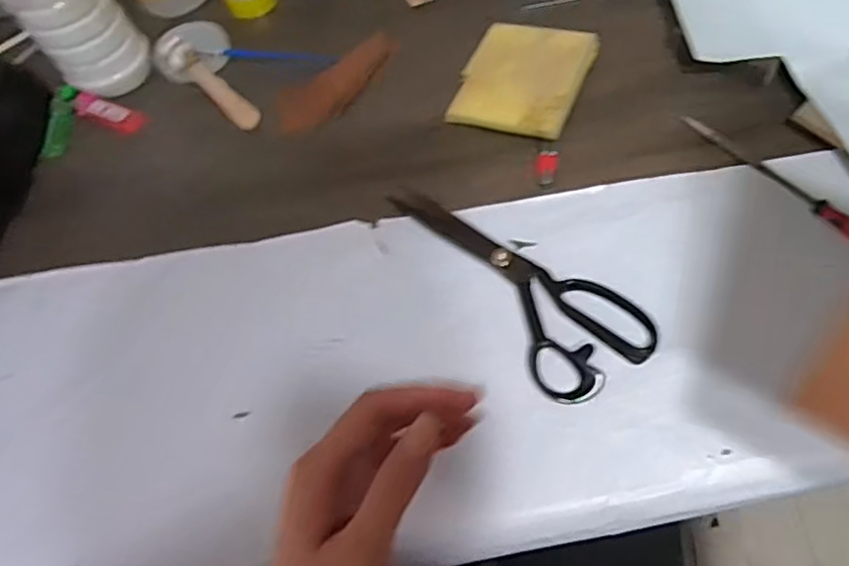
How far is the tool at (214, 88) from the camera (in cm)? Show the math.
Opposite edges: (157, 41), (253, 130)
True size across the view ≈ 12.6 cm
Size in the image = sqrt((253 - 157)^2 + (130 - 41)^2) = 131 px
Focal length ≈ 650 px
Depth = focal length * true size / size in the image = 650 * 12.6 / 131 = 62.5 cm
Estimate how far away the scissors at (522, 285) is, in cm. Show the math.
Opposite edges: (414, 193), (584, 403)
True size across the view ≈ 21.4 cm
Size in the image = sqrt((584 - 414)^2 + (403 - 193)^2) = 270 px
Depth = focal length * true size / size in the image = 650 * 21.4 / 270 = 51.5 cm
